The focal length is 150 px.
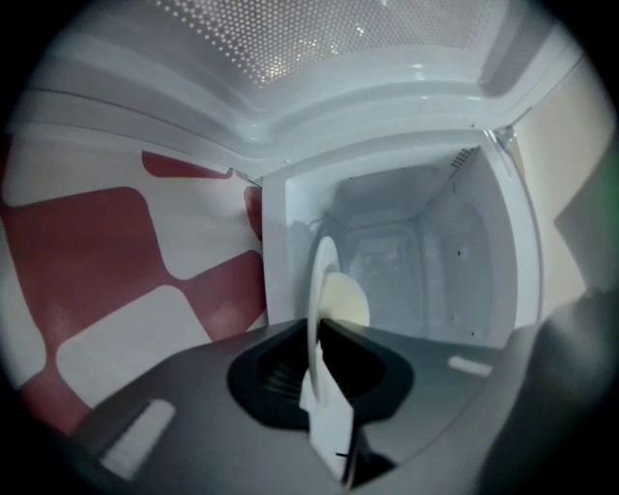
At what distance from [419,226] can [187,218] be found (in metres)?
0.366

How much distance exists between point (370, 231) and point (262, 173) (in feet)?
0.927

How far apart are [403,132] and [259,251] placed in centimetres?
16.9

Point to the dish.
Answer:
(324, 290)

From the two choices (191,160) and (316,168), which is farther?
(316,168)

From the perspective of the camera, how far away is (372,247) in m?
0.335

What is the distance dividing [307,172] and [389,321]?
36.0cm

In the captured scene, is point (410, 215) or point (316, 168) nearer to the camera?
point (316, 168)

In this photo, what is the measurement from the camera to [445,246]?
192 millimetres

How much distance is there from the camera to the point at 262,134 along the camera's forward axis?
0.081 m

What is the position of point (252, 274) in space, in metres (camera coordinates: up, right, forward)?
(-0.027, -0.059, 0.140)

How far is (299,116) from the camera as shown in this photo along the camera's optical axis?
7.2 centimetres

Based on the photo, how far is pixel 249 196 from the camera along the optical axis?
0.148 m

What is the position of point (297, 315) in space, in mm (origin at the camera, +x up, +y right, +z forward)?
(-62, -13, 123)

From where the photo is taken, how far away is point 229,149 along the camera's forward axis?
0.084 m

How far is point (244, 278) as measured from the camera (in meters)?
0.130

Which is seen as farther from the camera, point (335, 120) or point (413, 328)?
point (413, 328)

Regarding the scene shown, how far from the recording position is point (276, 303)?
0.124 meters
